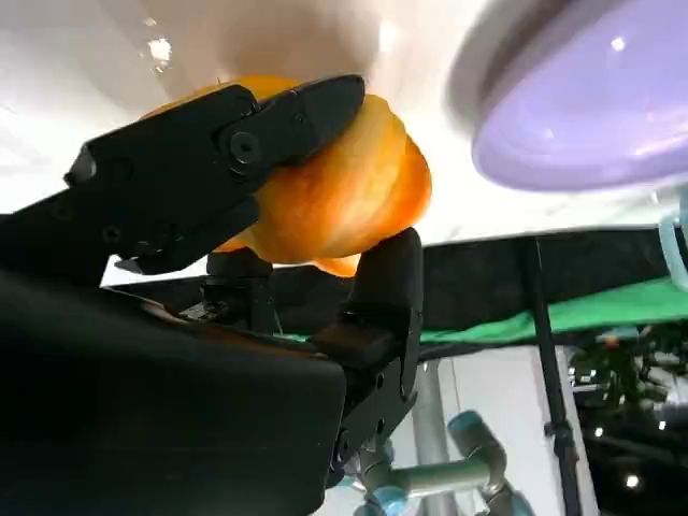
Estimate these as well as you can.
Prompt: What is the Euclidean distance between the surface at (668, 357) and the surface at (492, 409)? (in centimeters) Round it. Don't use digits.
Response: two hundred twenty-one centimetres

Prompt: Is the surface at (668, 357) or is the surface at (266, 49) the farther one from the camera?
Response: the surface at (668, 357)

Prompt: Is the surface at (432, 287) farther from the camera than the surface at (681, 116), or is it the other way around?
Response: the surface at (432, 287)

Prompt: In the actual world, the surface at (527, 296) is how far from the surface at (681, 116)? (in centimeters) Round it. Don't use digits.
Response: fifty-one centimetres

Prompt: From where this photo was taken, how far away is the surface at (492, 409)? (in centimeters) Round it. Don't use digits.
Response: one hundred ninety-eight centimetres

Prompt: Distance of the surface at (527, 296) from the lens? (in centimeters) Round it. Don't use digits.
Response: seventy centimetres

Prompt: Length of the straight line joining the surface at (266, 49) and the surface at (458, 282)? (in centimeters) Round it. Don't use digits.
Response: sixty-three centimetres

Prompt: How far into the scene is the surface at (458, 282), counting from the camera? (in centimeters) Round it. Don't use digits.
Response: seventy-three centimetres

